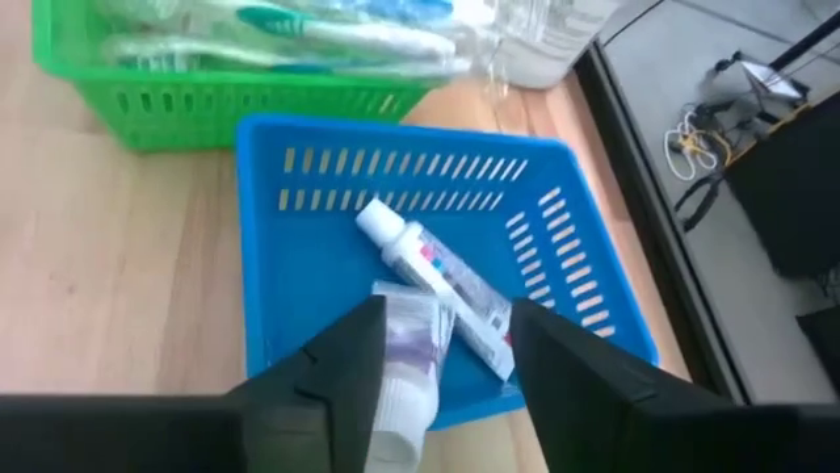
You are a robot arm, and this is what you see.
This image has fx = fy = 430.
gap fingertips the small white toothpaste tube located at 418,256 ... 0.083 m
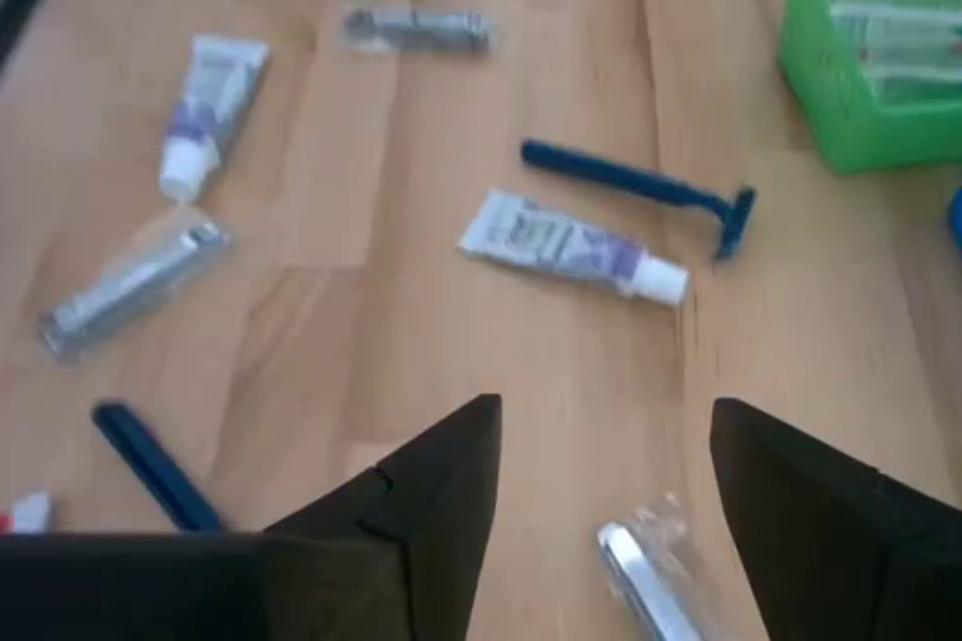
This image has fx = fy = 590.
gap fingertips the toothpaste tube located at 521,234 ... 0.168 m
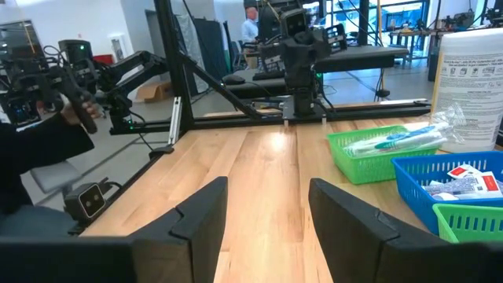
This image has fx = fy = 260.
gap fingertips the blue bin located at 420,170 ... 0.357 m
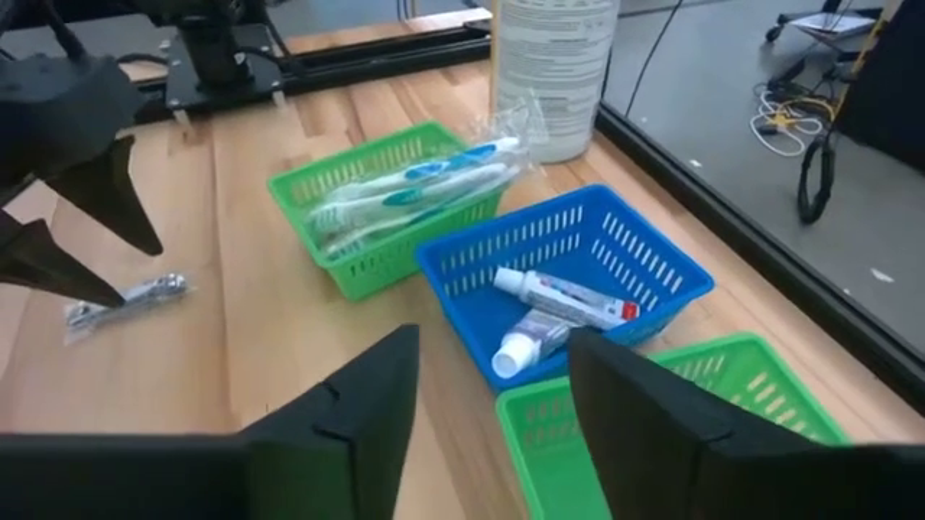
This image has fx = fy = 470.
gap fingertips the blue bin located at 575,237 ... 0.264 m
